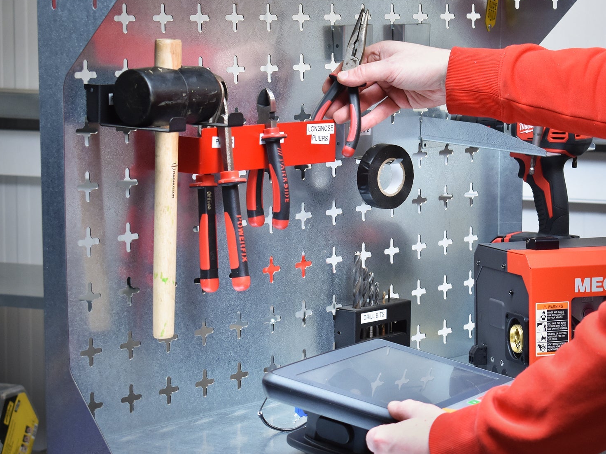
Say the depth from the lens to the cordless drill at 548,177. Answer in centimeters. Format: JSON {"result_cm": 185}
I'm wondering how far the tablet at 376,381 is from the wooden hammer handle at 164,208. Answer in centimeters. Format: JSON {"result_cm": 30}
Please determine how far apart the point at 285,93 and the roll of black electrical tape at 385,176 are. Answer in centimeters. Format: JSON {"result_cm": 19}
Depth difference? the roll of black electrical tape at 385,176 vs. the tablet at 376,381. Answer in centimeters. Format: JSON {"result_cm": 30}
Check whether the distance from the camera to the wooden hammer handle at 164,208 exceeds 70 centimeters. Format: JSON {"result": true}
